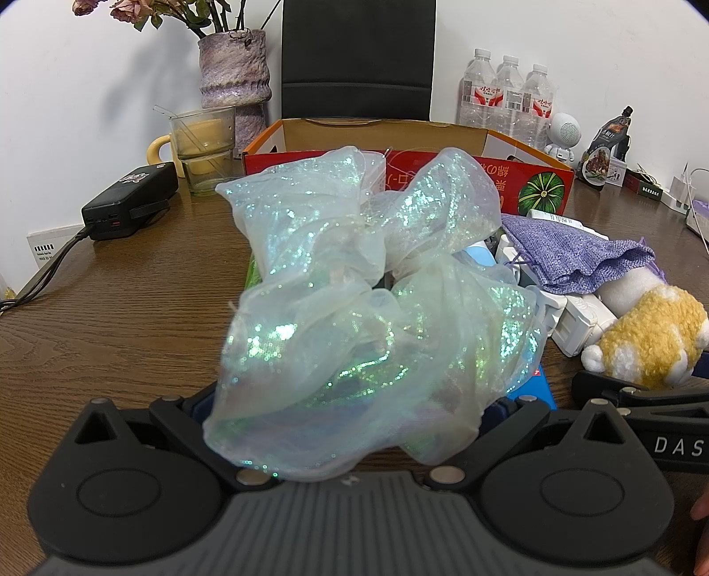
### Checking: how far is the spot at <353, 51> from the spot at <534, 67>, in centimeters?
My estimate is 39.1 centimeters.

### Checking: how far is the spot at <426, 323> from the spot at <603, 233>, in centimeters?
My estimate is 40.3 centimeters.

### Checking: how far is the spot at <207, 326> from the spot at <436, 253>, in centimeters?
My estimate is 14.9 centimeters.

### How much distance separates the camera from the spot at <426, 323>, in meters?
About 0.079 meters.

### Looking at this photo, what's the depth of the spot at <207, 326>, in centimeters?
I'd say 19.0 centimeters.

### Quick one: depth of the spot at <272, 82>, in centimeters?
Roughly 53.1 centimeters from the viewpoint.

